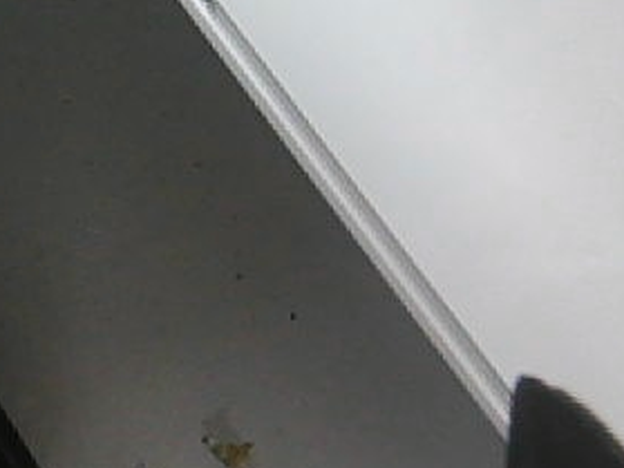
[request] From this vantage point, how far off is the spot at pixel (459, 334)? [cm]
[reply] roughly 44.1 cm
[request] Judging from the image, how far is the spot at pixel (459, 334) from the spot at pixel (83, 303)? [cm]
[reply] roughly 70.7 cm
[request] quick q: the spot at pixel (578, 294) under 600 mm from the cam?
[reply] yes
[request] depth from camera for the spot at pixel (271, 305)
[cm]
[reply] roughly 110.7 cm
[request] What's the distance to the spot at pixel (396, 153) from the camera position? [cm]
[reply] roughly 42.3 cm
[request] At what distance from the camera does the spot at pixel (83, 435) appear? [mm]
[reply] roughly 1062 mm
